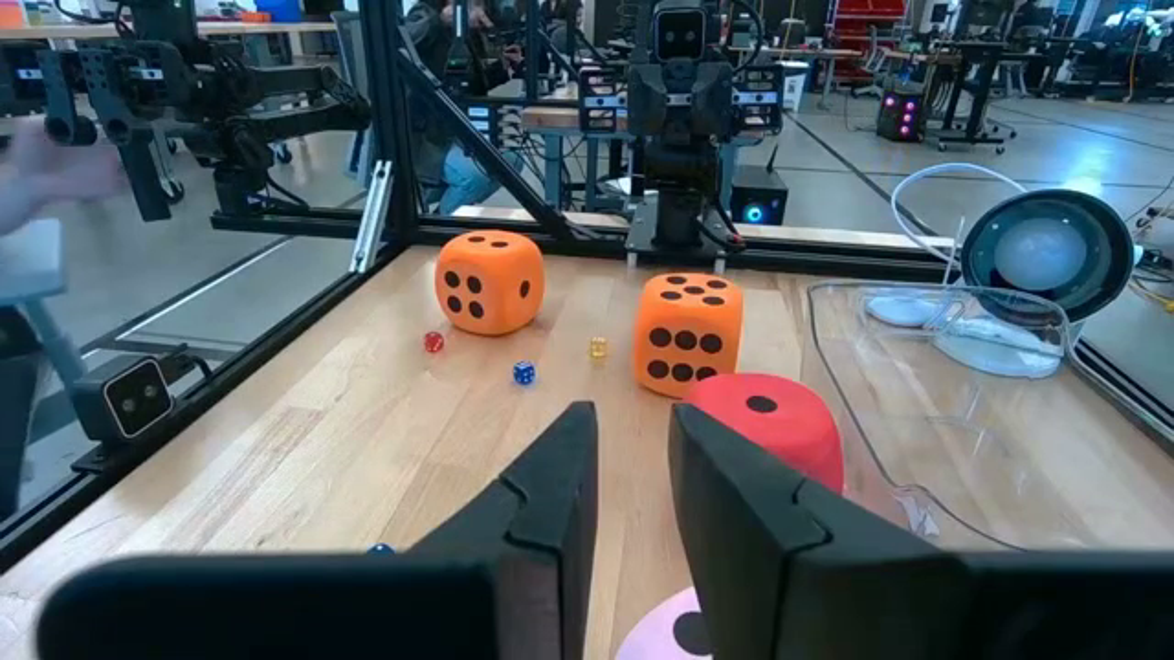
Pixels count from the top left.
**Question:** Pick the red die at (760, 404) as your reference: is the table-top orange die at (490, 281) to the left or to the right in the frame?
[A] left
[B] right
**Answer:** A

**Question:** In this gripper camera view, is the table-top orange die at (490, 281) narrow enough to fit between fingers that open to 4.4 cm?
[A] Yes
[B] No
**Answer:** B

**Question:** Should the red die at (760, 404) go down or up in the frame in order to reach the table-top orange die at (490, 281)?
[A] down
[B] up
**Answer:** B

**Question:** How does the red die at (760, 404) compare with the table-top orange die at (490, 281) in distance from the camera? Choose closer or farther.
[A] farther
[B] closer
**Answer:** B

